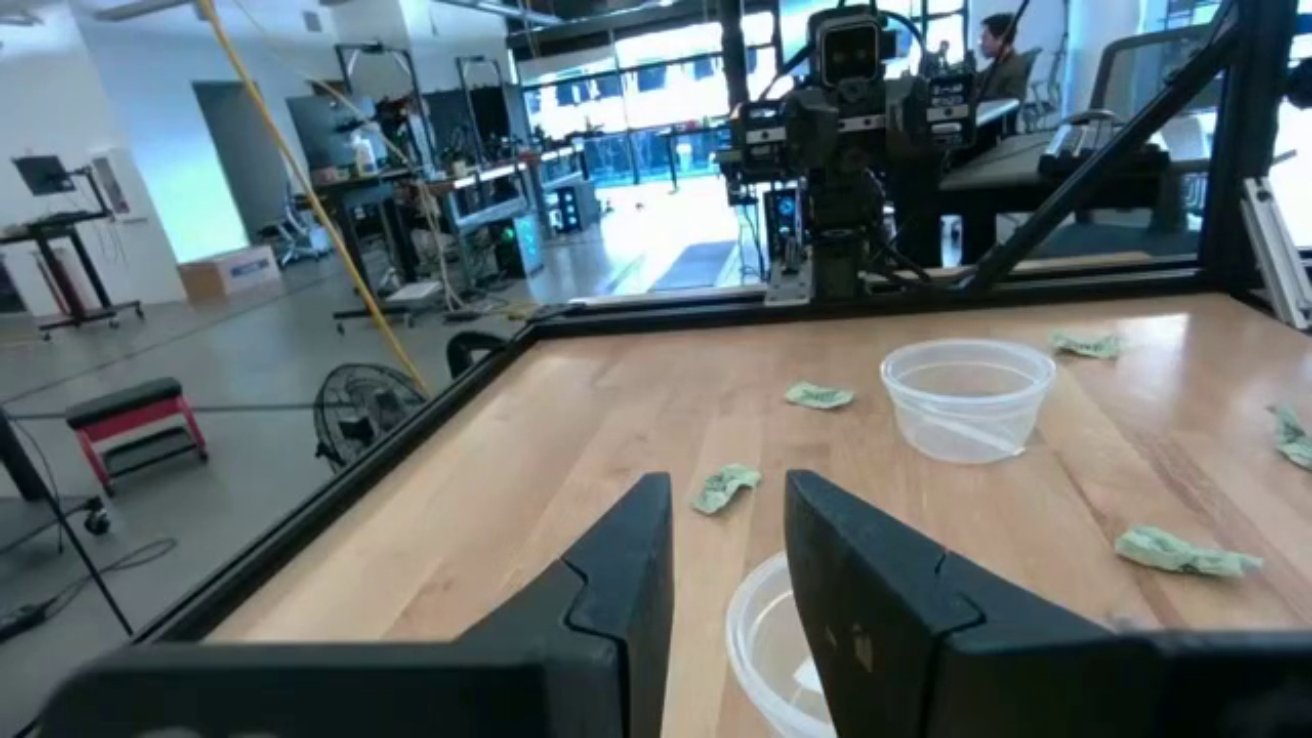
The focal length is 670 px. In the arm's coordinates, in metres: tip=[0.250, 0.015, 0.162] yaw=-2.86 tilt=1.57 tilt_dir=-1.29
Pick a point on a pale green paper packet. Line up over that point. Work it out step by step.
Pale green paper packet: at (734, 478)
Spot straight below the gripper: below the picture
Offset right in the picture ≈ 0.017 m
Offset up in the picture ≈ 0.303 m
Picture right, in the arm's axes = (cos(yaw), sin(yaw)) = (cos(-2.86), sin(-2.86)) = (-0.961, -0.278)
Picture up, in the arm's axes = (-sin(yaw), cos(yaw)) = (0.278, -0.961)
Move = offset right * picture right + offset up * picture up = 0.017 * (-0.961, -0.278) + 0.303 * (0.278, -0.961) = (0.068, -0.296) m
Target = tip + move = (0.250, 0.015) + (0.068, -0.296) = (0.318, -0.281) m
Distance to move = sqrt(0.068^2 + (-0.296)^2) = 0.304 m
Already lined up (within 0.02 m)? 0.304 >= 0.02, so no
